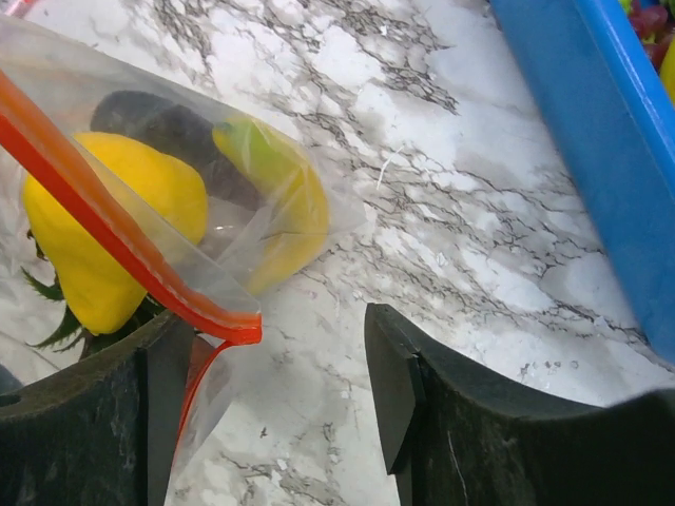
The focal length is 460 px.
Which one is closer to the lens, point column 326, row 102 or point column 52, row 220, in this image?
point column 52, row 220
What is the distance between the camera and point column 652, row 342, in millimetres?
337
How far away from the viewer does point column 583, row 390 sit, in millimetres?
341
